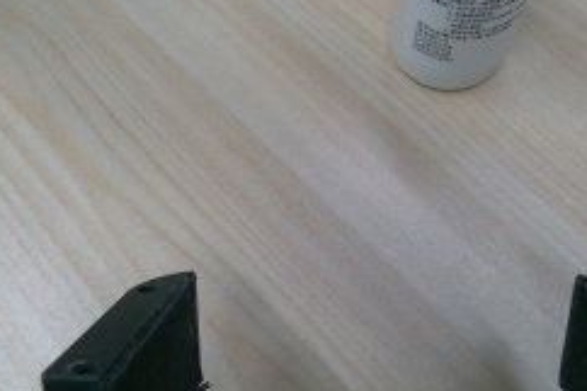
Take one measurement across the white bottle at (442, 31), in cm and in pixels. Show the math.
Physical size ≈ 2.8 cm
Edges: (394, 31), (513, 31)
Apparent size = 513 - 394 = 119 px
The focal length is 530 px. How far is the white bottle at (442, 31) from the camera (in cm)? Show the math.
Depth = focal length × physical size / apparent size = 530 × 2.8 / 119 = 12.5 cm
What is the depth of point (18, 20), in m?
0.146
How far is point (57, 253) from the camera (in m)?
0.126
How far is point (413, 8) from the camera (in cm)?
11.9
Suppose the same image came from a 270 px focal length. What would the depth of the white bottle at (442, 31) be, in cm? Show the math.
Depth = focal length × physical size / apparent size = 270 × 2.8 / 119 = 6.4 cm
